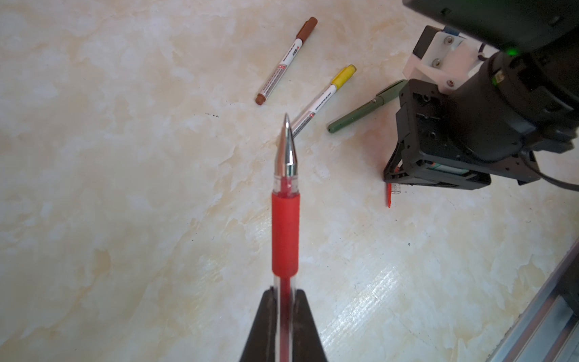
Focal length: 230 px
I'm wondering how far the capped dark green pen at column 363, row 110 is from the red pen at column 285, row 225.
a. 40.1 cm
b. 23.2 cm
b.
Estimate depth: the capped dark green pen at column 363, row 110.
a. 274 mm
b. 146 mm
a.
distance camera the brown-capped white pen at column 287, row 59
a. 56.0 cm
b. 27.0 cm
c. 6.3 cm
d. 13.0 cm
b.
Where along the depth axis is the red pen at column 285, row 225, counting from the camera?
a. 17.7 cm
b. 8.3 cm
b.
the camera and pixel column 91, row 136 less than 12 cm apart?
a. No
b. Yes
a.
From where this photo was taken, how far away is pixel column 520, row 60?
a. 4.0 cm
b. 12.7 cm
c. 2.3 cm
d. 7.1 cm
b.
